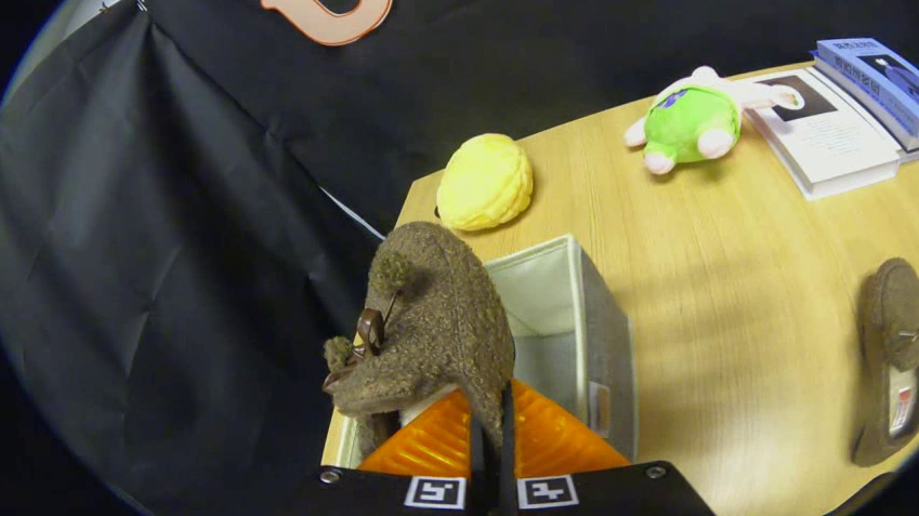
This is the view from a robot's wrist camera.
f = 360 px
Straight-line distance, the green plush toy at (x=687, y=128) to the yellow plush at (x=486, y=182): 28.2 centimetres.
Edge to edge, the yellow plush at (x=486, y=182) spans 13.7 centimetres.
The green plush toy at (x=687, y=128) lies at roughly 35.4 centimetres from the camera.
